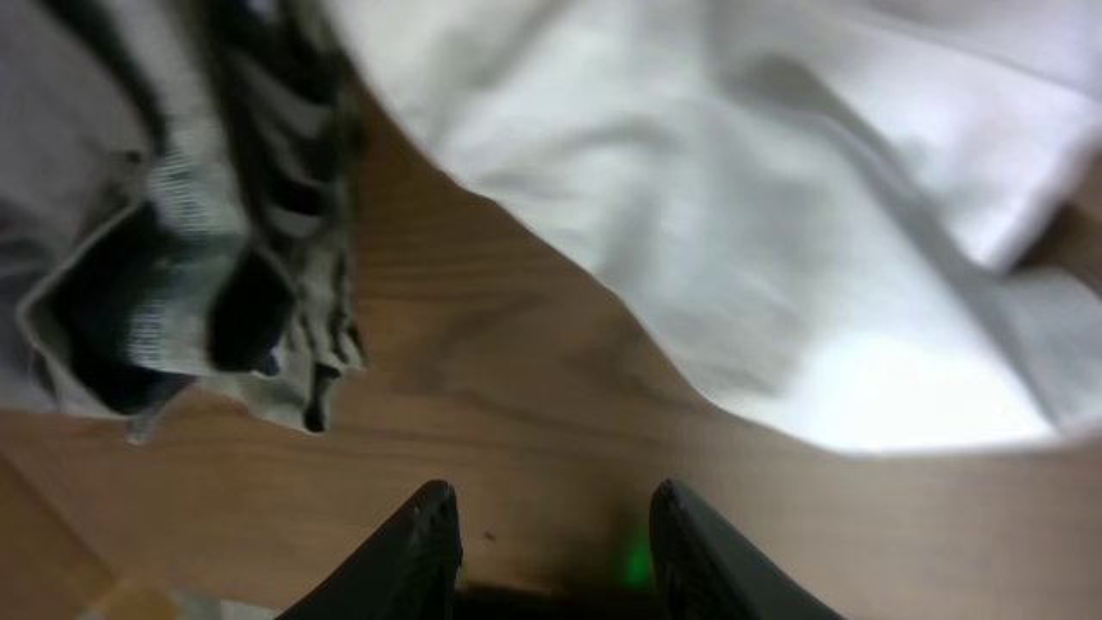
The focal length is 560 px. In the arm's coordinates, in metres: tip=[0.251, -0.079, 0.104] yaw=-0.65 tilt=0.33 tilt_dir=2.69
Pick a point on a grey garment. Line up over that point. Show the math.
Grey garment: pixel (74, 143)
Going straight down, the gripper lands at: (657, 258)
Gap right in the picture ~ -0.196 m
Gap up in the picture ~ 0.031 m
Picture right, in the arm's axes = (cos(yaw), sin(yaw)) = (cos(-0.65), sin(-0.65)) = (0.796, -0.605)
Picture up, in the arm's axes = (-sin(yaw), cos(yaw)) = (0.605, 0.796)
Move = gap right * picture right + gap up * picture up = -0.196 * (0.796, -0.605) + 0.031 * (0.605, 0.796) = (-0.137, 0.143) m
New position = tip + move = (0.251, -0.079) + (-0.137, 0.143) = (0.114, 0.064) m
Distance to move = sqrt((-0.137)**2 + 0.143**2) = 0.198 m
Lined up already (within 0.02 m)? 0.198 >= 0.02, so no
